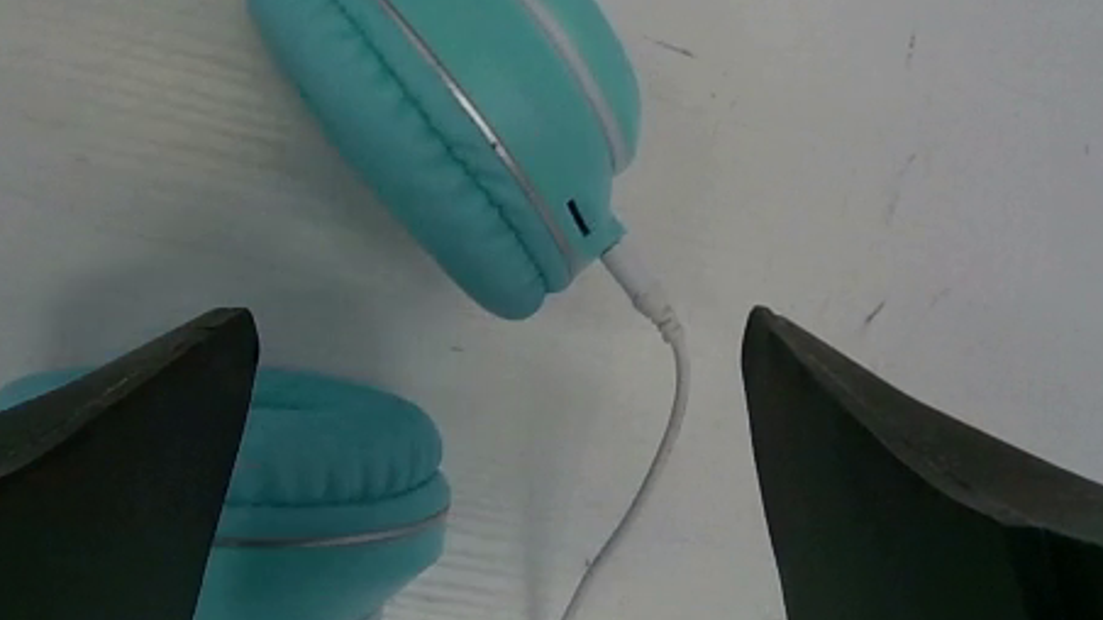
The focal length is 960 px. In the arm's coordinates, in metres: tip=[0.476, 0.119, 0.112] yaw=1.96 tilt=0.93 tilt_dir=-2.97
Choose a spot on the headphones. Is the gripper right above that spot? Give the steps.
Headphones: pixel (455, 62)
Spot straight below the gripper: (404, 300)
Error right in the image ≈ -0.004 m
Error up in the image ≈ 0.046 m
Image right, in the arm's axes = (cos(yaw), sin(yaw)) = (cos(1.96), sin(1.96)) = (-0.379, 0.925)
Image up, in the arm's axes = (-sin(yaw), cos(yaw)) = (-0.925, -0.379)
Move = error right × image right + error up × image up = -0.004 × (-0.379, 0.925) + 0.046 × (-0.925, -0.379) = (-0.041, -0.021) m
New position = tip + move = (0.476, 0.119) + (-0.041, -0.021) = (0.435, 0.098) m
Length of the move = √((-0.041)² + (-0.021)²) = 0.046 m
Lined up (within 0.02 m)? 0.046 ≥ 0.02, so no
